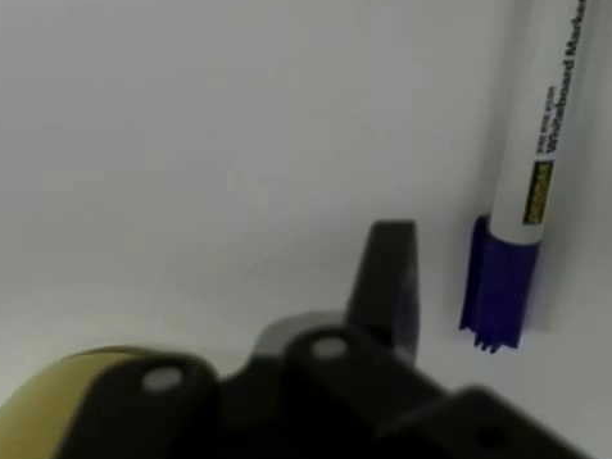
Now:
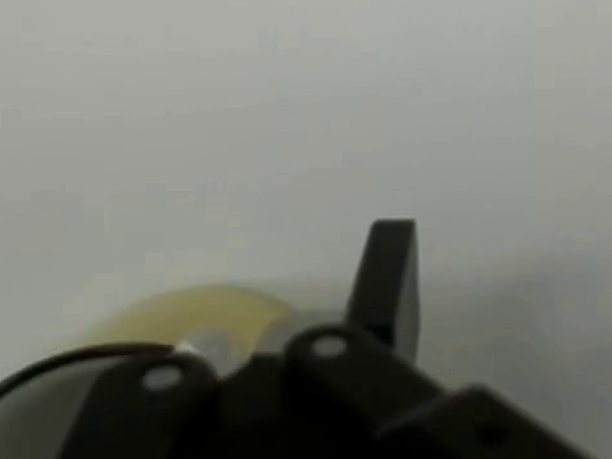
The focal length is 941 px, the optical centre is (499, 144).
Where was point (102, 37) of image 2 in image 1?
[2, 113]
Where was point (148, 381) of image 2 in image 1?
on the gripper
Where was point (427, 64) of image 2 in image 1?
[339, 160]
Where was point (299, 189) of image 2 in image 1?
[208, 266]
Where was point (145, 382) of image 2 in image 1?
on the gripper
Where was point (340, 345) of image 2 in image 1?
on the gripper
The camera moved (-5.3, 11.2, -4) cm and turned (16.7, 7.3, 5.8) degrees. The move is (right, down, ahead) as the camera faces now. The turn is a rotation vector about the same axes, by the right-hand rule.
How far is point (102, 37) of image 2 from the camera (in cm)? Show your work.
Match in image 1: (2, 113)
Lens distortion: small
Corrected for the turn = (2, 113) rotated by (-16.7, -7.3, -5.8) degrees = (-177, 467)
Parallax in y = 467 - 37 = 430 px
Pixels from centre = 467 - 144 = 323 px
Depth = (focal length * move down - pixels from centre * move ahead) / parallax = (941 * 11.2 - 323 * (-4)) / 430 = (10539.2 - (-1292)) / 430 = 11831.2 / 430 = 27.5 cm
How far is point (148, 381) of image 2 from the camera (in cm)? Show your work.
Match in image 1: it moves with the camera, so can't triangulate
Depth by eye: about 10.6 cm
